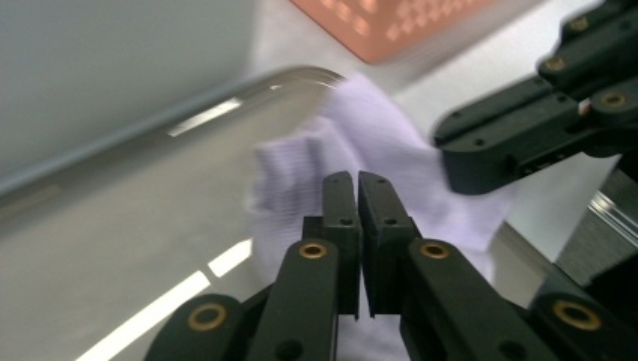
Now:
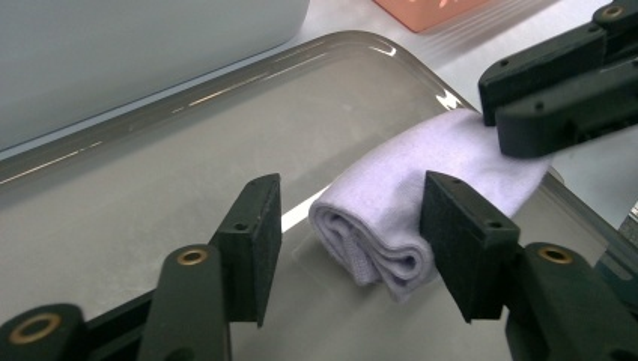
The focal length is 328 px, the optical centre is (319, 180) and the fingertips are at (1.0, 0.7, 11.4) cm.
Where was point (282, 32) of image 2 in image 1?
[228, 67]
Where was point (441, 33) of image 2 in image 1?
[393, 63]
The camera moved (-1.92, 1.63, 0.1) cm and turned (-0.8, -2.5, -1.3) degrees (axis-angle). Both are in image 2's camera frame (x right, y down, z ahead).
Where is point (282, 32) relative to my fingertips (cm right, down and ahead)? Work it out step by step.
In image 1: (228, 67)
Lens distortion: small
With the camera's turn undone = (228, 67) rotated by (0.8, 2.5, 1.3) degrees = (245, 61)
Disparity in x = 245 − 282 = -37 px
Pixels from centre = 245 − 319 = -74 px
Depth = (focal length × move right − pixels from centre × move ahead) / disparity = (328 × (-1.92) − (-74) × 0.1) / (-37) = (-629.76 − (-7.4)) / (-37) = -622.36 / (-37) = 16.8 cm
Right of the camera = (x − centre x) × depth / focal length = (282 − 319) × 16.8 / 328 = -1.9 cm
Down from the camera = (y − centre y) × depth / focal length = (32 − 180) × 16.8 / 328 = -7.6 cm
Offset = (right, down, depth) − fingertips = (-1.9, -7.6, 16.8) − (1.0, 0.7, 11.4) = (-2.9, -8.3, 5.4) cm
Between the fingers? no
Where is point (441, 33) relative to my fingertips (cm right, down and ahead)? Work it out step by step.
In image 1: (393, 63)
Lens distortion: small
With the camera's turn undone = (393, 63) rotated by (0.8, 2.5, 1.3) degrees = (411, 58)
Disparity in x = 411 − 441 = -30 px
Pixels from centre = 411 − 319 = 92 px
Depth = (focal length × move right − pixels from centre × move ahead) / disparity = (328 × (-1.92) − 92 × 0.1) / (-30) = (-629.76 − 9.2) / (-30) = -638.96 / (-30) = 21.3 cm
Right of the camera = (x − centre x) × depth / focal length = (441 − 319) × 21.3 / 328 = 7.9 cm
Down from the camera = (y − centre y) × depth / focal length = (33 − 180) × 21.3 / 328 = -9.5 cm
Offset = (right, down, depth) − fingertips = (7.9, -9.5, 21.3) − (1.0, 0.7, 11.4) = (6.9, -10.2, 9.9) cm
Between the fingers? no
